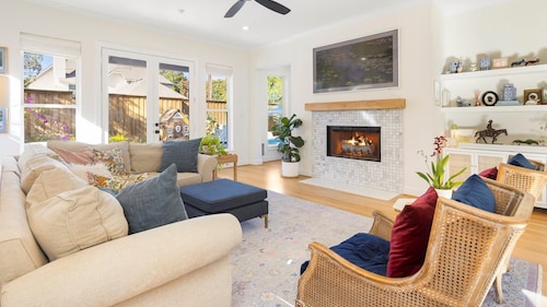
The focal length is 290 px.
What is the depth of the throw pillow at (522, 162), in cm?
173.0
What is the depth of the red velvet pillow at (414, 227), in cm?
106.4
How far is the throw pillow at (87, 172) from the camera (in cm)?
254.5
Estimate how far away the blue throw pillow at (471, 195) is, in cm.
111.0
